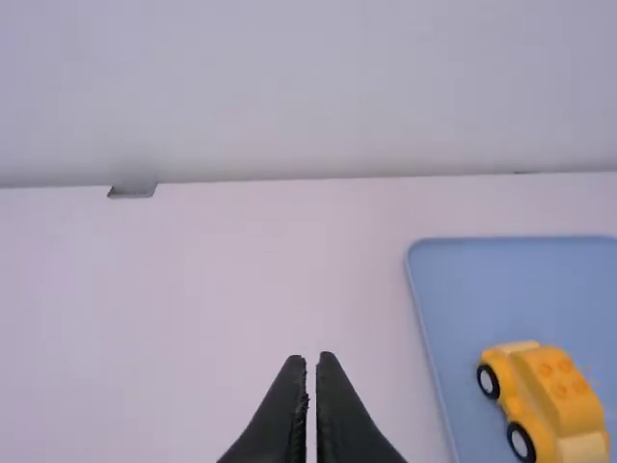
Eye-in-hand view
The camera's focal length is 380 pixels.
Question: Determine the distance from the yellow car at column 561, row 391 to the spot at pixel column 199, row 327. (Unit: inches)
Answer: 12.2 inches

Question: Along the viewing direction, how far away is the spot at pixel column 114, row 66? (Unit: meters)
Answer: 0.460 meters

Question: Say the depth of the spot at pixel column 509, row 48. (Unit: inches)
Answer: 17.9 inches

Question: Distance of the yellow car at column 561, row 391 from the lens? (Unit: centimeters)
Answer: 26.2 centimeters

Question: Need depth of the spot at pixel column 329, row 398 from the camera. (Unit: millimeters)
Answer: 68 millimeters

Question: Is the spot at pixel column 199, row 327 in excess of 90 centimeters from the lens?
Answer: nope

